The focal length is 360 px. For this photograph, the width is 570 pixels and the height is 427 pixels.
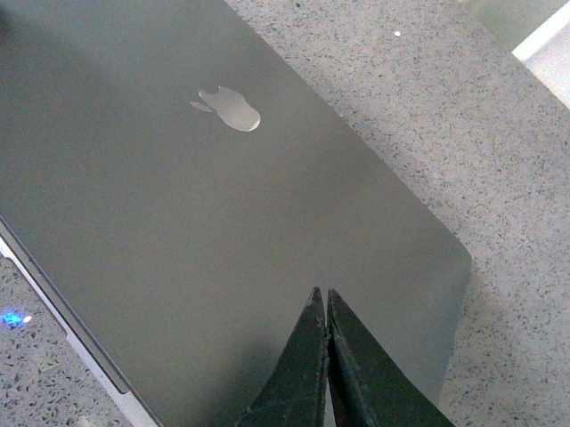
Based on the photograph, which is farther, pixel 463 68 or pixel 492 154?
pixel 463 68

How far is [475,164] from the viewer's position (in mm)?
281

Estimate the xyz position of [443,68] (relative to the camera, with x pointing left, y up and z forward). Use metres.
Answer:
(-0.139, 0.132, 0.311)

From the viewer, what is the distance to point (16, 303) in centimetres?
18.0

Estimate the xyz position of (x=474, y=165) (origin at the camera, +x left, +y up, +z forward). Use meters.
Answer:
(-0.150, 0.042, 0.280)

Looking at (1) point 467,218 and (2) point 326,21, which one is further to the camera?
(2) point 326,21

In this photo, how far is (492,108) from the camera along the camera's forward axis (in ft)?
1.009

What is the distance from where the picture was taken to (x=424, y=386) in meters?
0.206

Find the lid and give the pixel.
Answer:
(223, 231)

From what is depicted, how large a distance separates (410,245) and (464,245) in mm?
49

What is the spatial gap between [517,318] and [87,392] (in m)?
0.268

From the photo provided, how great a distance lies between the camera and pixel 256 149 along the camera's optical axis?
0.224 m

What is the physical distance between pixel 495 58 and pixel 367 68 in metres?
0.140

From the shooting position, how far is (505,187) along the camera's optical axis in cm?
28.0

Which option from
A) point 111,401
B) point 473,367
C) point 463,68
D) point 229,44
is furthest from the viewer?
point 463,68

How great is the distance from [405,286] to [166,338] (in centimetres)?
14.5

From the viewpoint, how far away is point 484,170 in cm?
28.1

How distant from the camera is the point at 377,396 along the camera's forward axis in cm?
6.2
